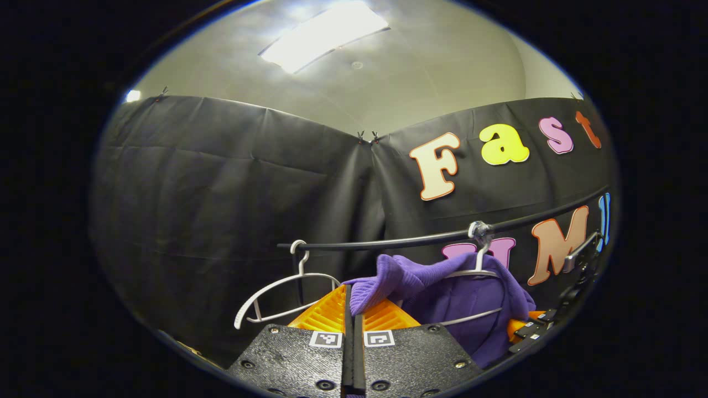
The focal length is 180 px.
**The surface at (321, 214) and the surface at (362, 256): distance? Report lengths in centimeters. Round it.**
29

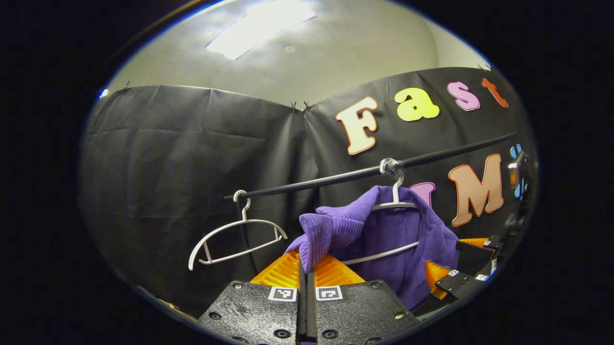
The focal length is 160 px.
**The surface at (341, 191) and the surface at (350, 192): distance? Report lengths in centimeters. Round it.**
6

